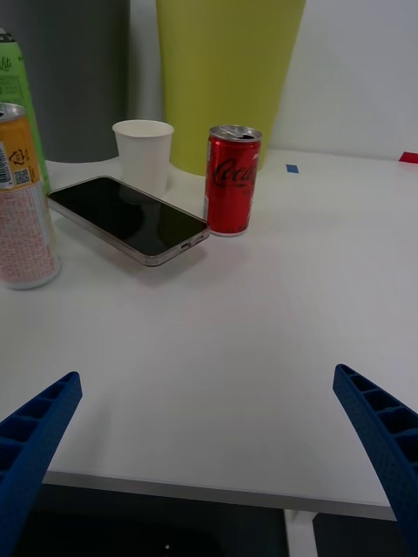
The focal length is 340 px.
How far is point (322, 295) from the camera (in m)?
0.31
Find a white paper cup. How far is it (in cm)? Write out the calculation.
Location: (144, 154)
Opposite edges: (120, 155), (169, 160)
Size in pixels = √((169 − 120)² + (160 − 155)²) = 49 px
Real size ≈ 5.9 cm
Distance = focal length × real size / size in pixels = 340 × 5.9 / 49 = 40.9 cm
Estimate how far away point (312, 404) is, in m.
0.22
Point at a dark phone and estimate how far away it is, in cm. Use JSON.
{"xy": [130, 218], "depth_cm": 31.5}
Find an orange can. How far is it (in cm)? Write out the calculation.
Location: (22, 200)
Opposite edges: (29, 125), (29, 288)
Size in pixels = 288 − 125 = 163 px
Real size ≈ 12.5 cm
Distance = focal length × real size / size in pixels = 340 × 12.5 / 163 = 26.1 cm
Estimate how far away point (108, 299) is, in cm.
28.1
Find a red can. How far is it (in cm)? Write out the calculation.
Location: (232, 181)
Opposite edges: (226, 235), (236, 126)
Size in pixels = √((236 − 226)² + (235 − 126)²) = 109 px
Real size ≈ 11.1 cm
Distance = focal length × real size / size in pixels = 340 × 11.1 / 109 = 34.6 cm
